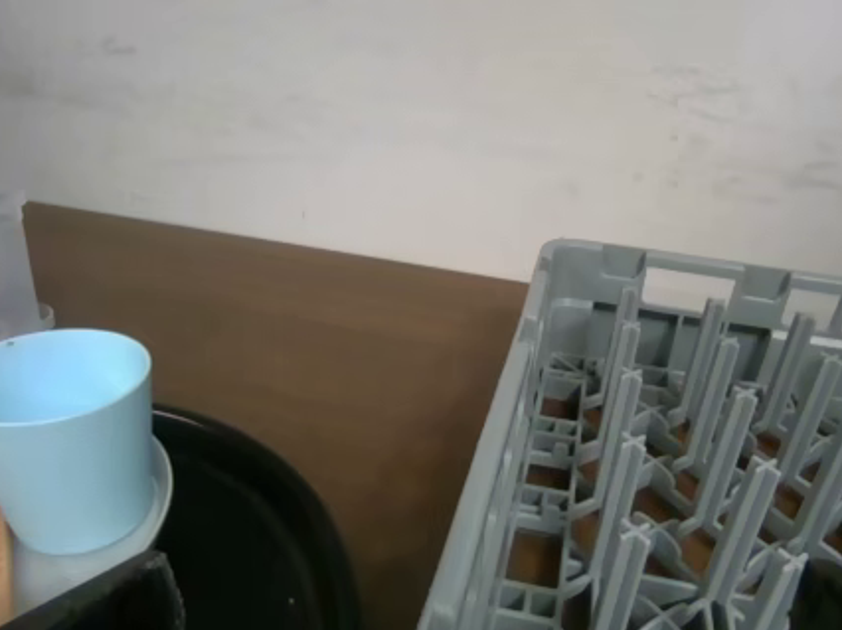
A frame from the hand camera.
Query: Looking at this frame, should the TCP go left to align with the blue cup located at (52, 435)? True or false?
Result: true
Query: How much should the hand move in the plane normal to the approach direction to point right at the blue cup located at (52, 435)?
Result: It's 165 millimetres left and 58 millimetres down.
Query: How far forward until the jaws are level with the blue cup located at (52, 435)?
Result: 135 millimetres along the approach axis.
